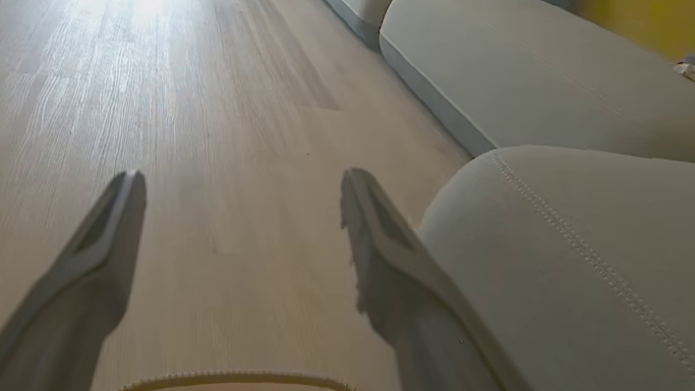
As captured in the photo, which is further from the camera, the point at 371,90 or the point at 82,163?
the point at 371,90

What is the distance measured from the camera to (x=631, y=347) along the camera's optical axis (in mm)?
497

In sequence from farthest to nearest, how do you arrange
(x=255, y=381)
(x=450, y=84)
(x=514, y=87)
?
(x=450, y=84) > (x=514, y=87) > (x=255, y=381)

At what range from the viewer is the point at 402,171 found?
1259mm

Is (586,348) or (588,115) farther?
(588,115)

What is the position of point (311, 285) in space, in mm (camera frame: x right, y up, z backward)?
(-63, -149, -866)

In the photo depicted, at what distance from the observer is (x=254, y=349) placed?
726mm

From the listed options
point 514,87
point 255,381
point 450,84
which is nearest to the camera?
point 255,381

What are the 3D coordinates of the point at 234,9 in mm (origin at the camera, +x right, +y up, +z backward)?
(-447, 741, -1900)

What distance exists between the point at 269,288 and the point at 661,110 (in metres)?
0.783

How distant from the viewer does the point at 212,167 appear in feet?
3.376

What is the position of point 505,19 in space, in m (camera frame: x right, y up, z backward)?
(0.411, 0.462, -1.352)

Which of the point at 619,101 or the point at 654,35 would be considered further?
the point at 654,35

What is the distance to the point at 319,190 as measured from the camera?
3.566 ft

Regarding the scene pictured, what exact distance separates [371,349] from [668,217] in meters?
0.423

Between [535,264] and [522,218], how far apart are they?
0.056 m

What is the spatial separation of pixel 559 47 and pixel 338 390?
99.1 centimetres

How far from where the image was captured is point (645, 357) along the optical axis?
48.6cm

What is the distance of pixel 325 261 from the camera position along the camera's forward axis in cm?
92.2

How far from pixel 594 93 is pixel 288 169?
631 millimetres

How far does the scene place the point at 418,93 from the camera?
1573mm

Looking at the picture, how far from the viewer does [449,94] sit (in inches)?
56.30

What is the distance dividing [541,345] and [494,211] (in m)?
0.157
